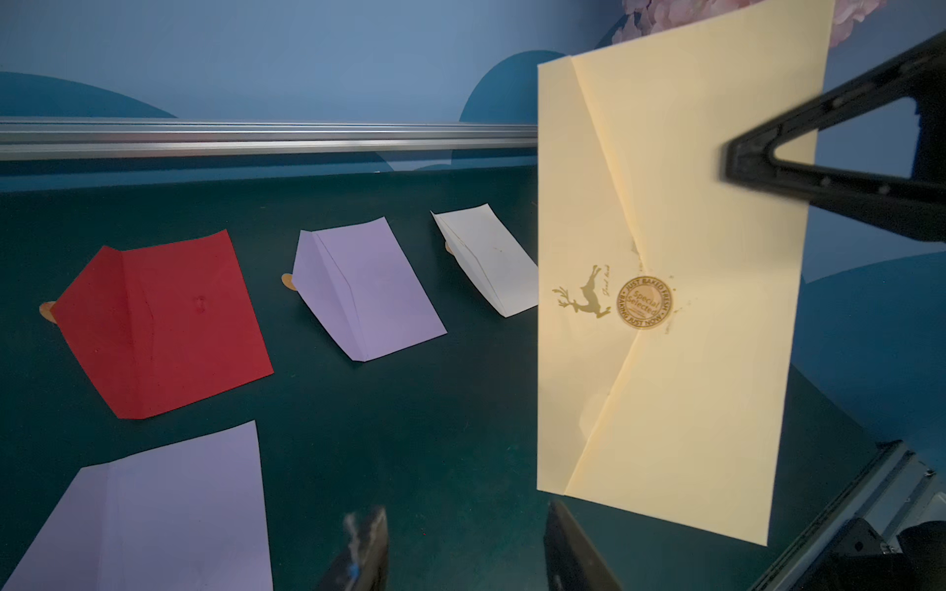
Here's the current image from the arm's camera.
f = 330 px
**Question:** If the camera were rotated 180 degrees about its viewing axis, would the round gold seal appear to the left of the gripper?
A) no
B) yes
**Answer:** B

**Question:** To centre the round gold seal by trimming the frame, which side should I trim, left or right?
A) left
B) right
**Answer:** A

**Question:** Suppose a hand presses on the camera-view right side of the cream envelope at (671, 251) and shoves it sideways; will the cream envelope go toward the gripper or away from the gripper?
A) away from the gripper
B) toward the gripper
**Answer:** B

